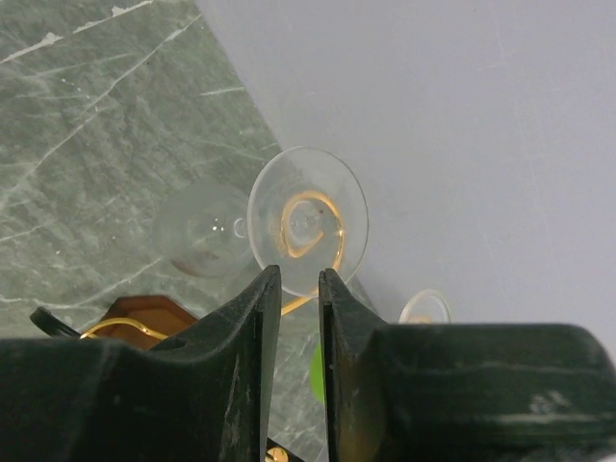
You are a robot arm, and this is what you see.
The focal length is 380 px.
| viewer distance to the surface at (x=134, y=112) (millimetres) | 382 |
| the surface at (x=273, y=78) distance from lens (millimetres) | 447 |
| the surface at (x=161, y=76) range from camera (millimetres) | 403 |
